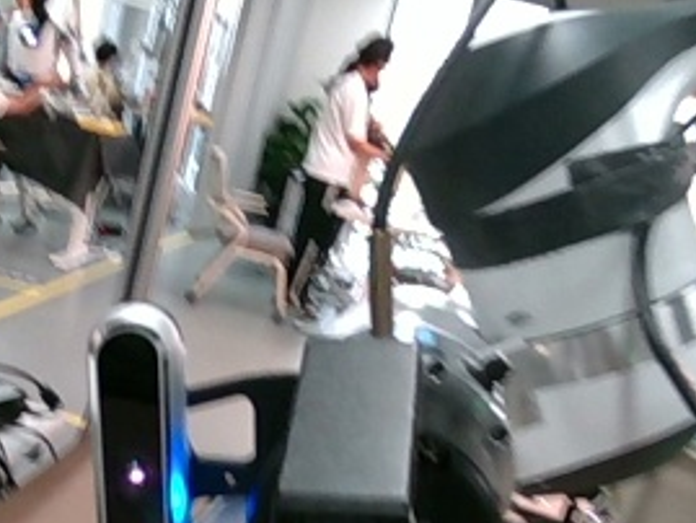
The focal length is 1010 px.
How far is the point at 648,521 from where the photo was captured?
1.888 m

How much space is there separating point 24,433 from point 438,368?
107.9cm

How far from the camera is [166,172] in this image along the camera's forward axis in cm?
136.1

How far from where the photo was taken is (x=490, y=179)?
0.404m

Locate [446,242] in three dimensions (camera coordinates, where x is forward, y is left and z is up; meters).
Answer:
(0.420, -0.039, 0.007)

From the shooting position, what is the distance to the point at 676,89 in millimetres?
411

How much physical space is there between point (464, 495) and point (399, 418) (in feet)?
0.146

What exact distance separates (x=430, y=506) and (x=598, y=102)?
0.171 meters

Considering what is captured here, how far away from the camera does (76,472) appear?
1.260 m

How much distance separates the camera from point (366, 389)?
31.1 cm

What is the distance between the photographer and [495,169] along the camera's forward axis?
0.403 meters

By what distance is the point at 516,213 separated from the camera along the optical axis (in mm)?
405

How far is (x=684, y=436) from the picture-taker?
410 mm

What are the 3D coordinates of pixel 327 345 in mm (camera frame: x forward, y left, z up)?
(335, 7, -28)

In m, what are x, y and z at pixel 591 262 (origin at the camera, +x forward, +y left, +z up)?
(0.404, -0.094, -0.002)

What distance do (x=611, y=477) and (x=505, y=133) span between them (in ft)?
0.485
